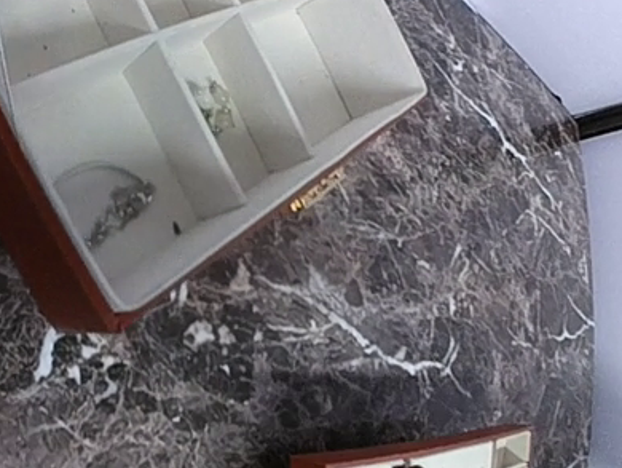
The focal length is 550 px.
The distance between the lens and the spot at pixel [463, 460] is 29.3 cm.
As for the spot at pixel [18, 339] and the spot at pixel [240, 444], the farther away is the spot at pixel [240, 444].
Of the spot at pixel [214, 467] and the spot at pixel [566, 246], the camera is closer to the spot at pixel [214, 467].
